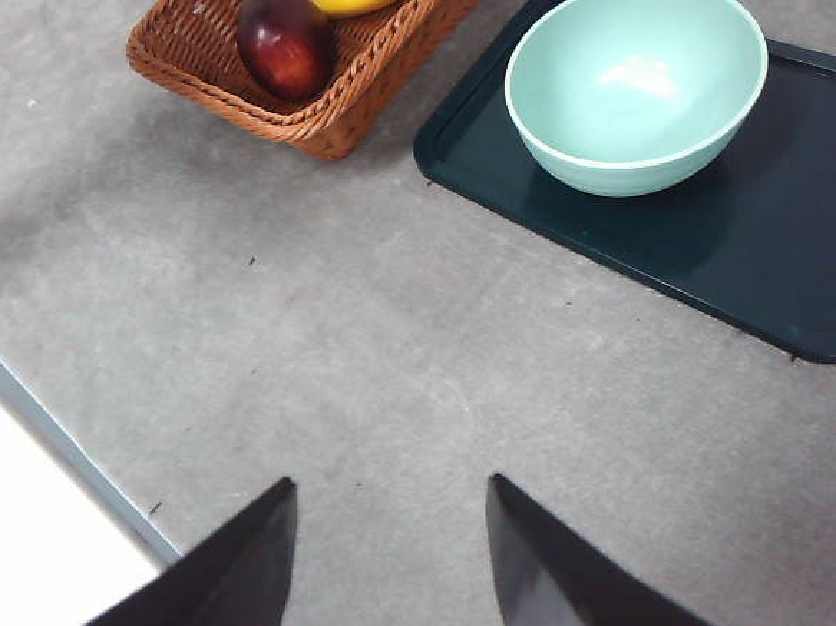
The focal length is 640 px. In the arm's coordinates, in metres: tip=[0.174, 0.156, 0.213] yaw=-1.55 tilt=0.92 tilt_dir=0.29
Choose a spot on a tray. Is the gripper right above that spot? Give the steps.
Tray: at (736, 242)
Spot straight below the gripper: (529, 613)
Gap right in the image: about 0.119 m
Gap up in the image: about 0.168 m
Image right, in the arm's axes = (cos(yaw), sin(yaw)) = (cos(-1.55), sin(-1.55)) = (0.021, -1.000)
Image up, in the arm's axes = (-sin(yaw), cos(yaw)) = (1.000, 0.021)
Move = gap right * image right + gap up * image up = 0.119 * (0.021, -1.000) + 0.168 * (1.000, 0.021) = (0.170, -0.115) m
New position = tip + move = (0.174, 0.156) + (0.170, -0.115) = (0.344, 0.041) m
Length of the move = sqrt(0.170^2 + (-0.115)^2) = 0.205 m
Lined up (within 0.02 m)? 0.205 >= 0.02, so no
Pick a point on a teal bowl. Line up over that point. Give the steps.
Teal bowl: at (630, 92)
Spot straight below the gripper: (529, 613)
Gap right in the image: about 0.086 m
Gap up in the image: about 0.272 m
Image right, in the arm's axes = (cos(yaw), sin(yaw)) = (cos(-1.55), sin(-1.55)) = (0.021, -1.000)
Image up, in the arm's axes = (-sin(yaw), cos(yaw)) = (1.000, 0.021)
Move = gap right * image right + gap up * image up = 0.086 * (0.021, -1.000) + 0.272 * (1.000, 0.021) = (0.274, -0.080) m
New position = tip + move = (0.174, 0.156) + (0.274, -0.080) = (0.448, 0.076) m
Length of the move = sqrt(0.274^2 + (-0.080)^2) = 0.285 m
Lined up before moving (within 0.02 m)? 0.285 >= 0.02, so no
